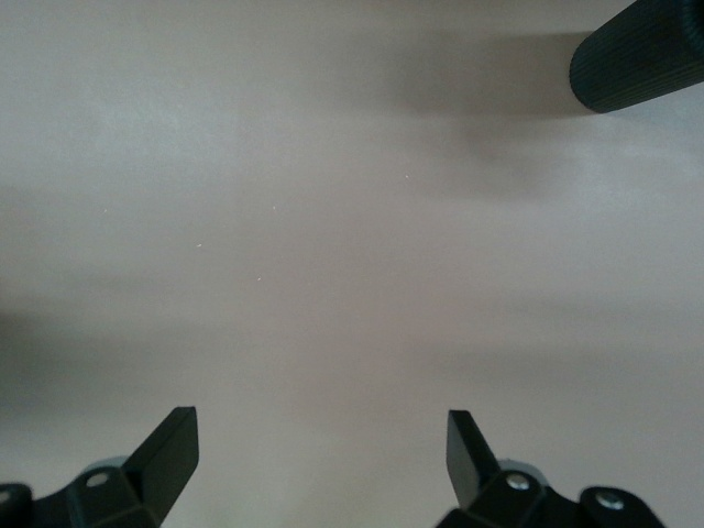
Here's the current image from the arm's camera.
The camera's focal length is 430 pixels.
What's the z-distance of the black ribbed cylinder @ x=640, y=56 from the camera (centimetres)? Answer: 37.2 centimetres
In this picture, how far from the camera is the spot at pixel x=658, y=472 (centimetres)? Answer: 58.9 centimetres
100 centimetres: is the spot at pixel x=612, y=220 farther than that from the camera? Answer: nope
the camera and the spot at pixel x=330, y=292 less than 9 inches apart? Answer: nope
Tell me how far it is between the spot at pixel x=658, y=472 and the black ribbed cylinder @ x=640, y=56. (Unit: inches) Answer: 21.6 inches
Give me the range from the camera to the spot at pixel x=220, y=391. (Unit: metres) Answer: 0.593 metres
